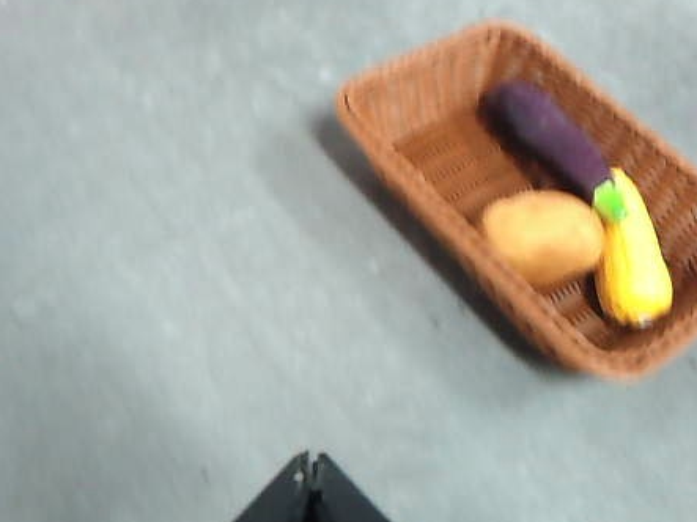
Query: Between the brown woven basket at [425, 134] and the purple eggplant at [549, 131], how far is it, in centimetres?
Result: about 10.3 centimetres
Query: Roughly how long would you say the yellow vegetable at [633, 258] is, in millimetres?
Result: about 102 millimetres
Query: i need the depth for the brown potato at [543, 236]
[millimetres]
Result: about 484 millimetres
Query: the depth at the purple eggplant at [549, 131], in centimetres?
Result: about 54.6 centimetres
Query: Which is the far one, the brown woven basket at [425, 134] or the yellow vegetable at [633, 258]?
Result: the brown woven basket
